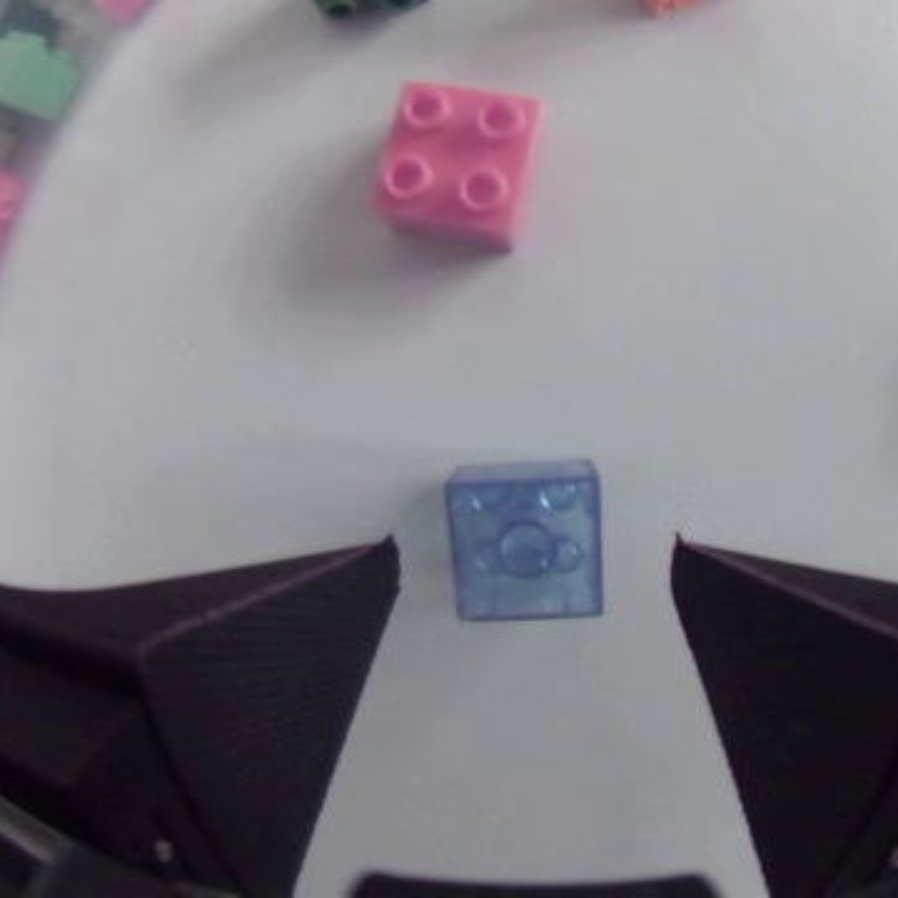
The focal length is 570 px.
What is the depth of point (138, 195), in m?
0.128
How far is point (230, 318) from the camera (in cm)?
13.2
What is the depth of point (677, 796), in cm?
14.6
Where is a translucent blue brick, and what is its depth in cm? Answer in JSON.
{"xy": [520, 507], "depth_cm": 10.9}
